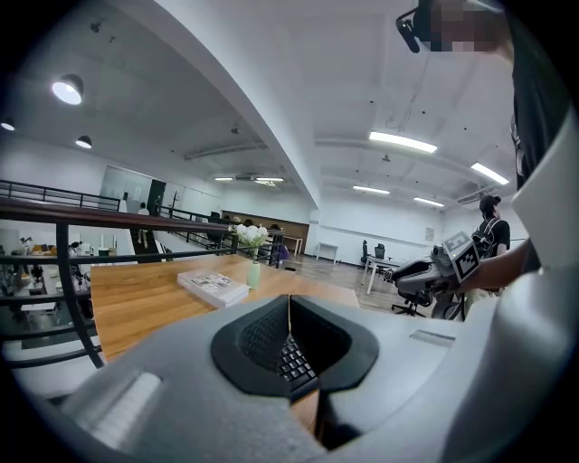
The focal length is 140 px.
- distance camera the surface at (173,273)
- 52.3 cm
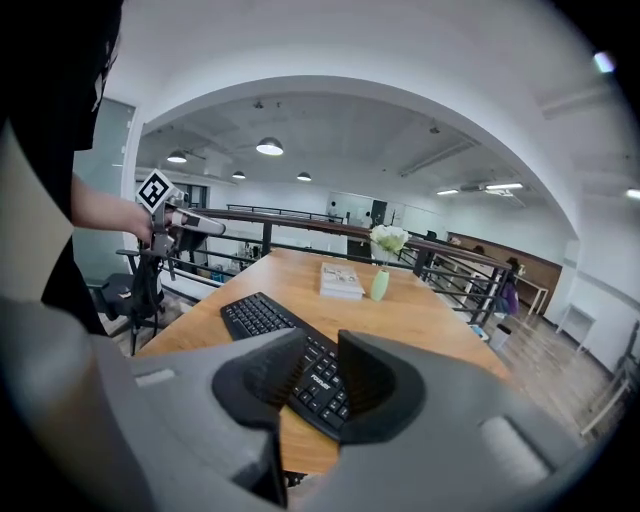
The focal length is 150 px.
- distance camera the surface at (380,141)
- 382.7 cm
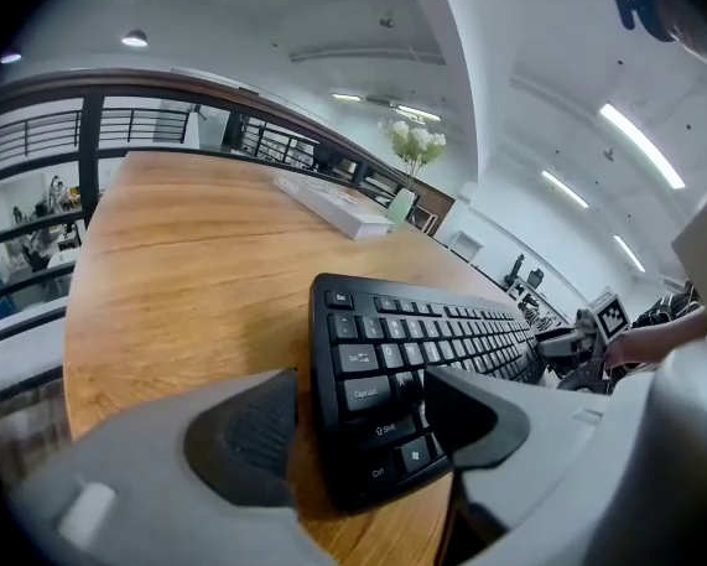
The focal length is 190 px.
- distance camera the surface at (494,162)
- 381.9 cm
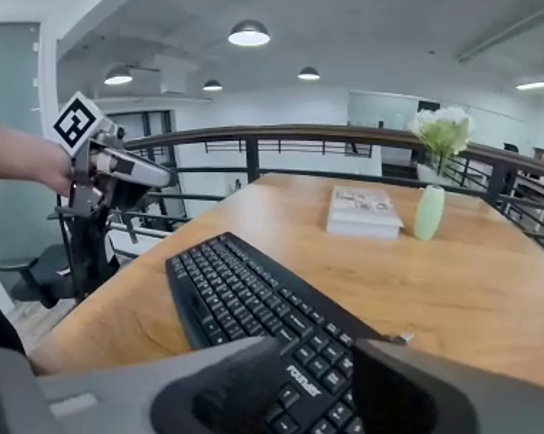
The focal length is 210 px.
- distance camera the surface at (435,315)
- 23.2 cm
